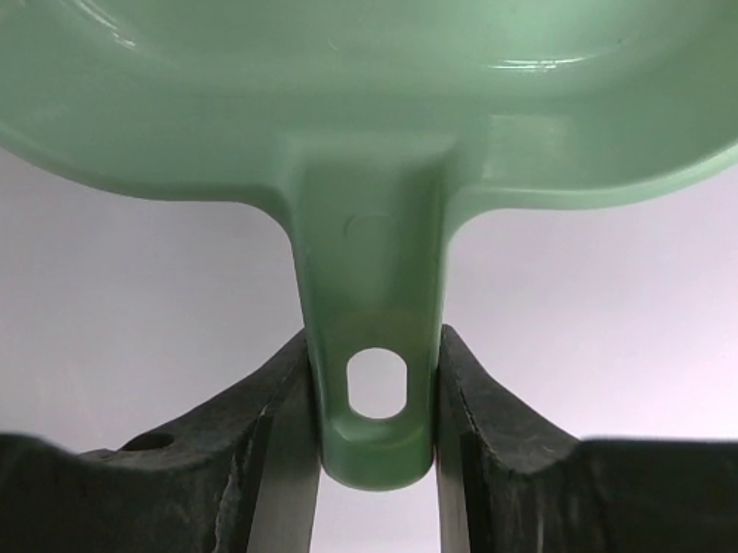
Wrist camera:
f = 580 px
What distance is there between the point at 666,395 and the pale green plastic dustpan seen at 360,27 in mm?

About 251mm

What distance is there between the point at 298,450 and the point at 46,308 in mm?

About 270mm

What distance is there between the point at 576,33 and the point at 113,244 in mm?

About 241mm

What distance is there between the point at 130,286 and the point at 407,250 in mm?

About 223mm

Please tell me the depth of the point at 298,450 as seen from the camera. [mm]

About 98mm

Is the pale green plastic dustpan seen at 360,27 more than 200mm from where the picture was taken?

No

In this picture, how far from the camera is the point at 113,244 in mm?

About 282mm

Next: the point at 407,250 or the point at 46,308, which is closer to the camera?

The point at 407,250

